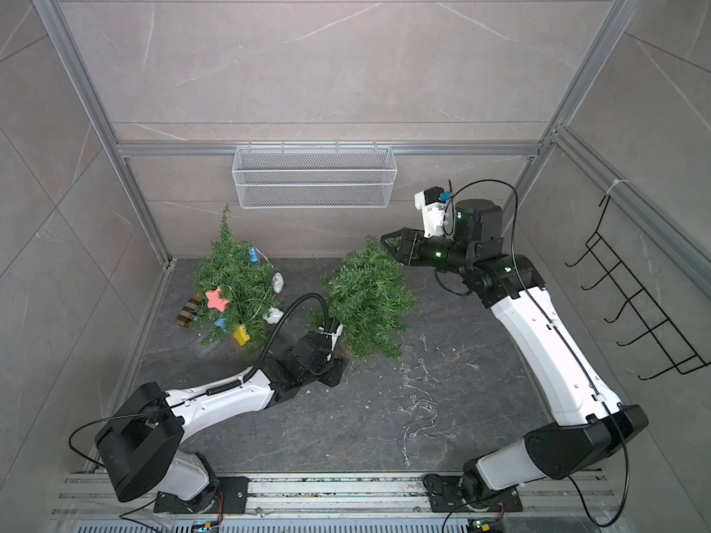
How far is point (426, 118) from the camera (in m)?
0.89
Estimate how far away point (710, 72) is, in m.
0.57
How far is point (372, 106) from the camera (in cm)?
86.1
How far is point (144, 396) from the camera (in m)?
0.46
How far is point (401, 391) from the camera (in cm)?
91.2
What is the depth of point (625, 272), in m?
0.72
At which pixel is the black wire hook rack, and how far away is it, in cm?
(686, 359), 59.6 cm
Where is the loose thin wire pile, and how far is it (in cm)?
(422, 411), 87.3 cm
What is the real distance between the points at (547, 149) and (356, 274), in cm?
69.0
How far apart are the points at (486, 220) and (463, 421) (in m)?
0.59
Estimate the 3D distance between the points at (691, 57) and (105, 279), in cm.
135.4
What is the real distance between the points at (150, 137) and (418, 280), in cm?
94.5
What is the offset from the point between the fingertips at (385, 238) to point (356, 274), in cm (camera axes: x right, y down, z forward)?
-5.8, 7.7, 2.2
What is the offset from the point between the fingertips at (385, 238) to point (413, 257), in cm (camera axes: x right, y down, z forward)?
3.2, 4.8, -9.0
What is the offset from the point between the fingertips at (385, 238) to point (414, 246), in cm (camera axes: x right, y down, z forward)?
3.1, 2.9, -9.8
